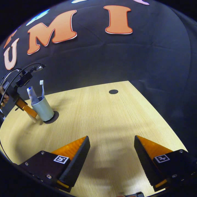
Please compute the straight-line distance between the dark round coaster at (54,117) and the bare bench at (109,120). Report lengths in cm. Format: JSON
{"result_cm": 26.7}
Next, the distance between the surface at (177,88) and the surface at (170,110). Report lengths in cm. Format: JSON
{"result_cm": 22.4}
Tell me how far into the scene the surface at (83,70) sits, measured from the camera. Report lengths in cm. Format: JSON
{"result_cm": 52.9}
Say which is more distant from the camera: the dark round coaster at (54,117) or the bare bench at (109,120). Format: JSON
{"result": "dark round coaster"}
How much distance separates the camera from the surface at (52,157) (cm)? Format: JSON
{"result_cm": 6.8}
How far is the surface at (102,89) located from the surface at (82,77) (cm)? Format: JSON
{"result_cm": 16.4}
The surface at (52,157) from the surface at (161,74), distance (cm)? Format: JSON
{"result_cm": 68.3}
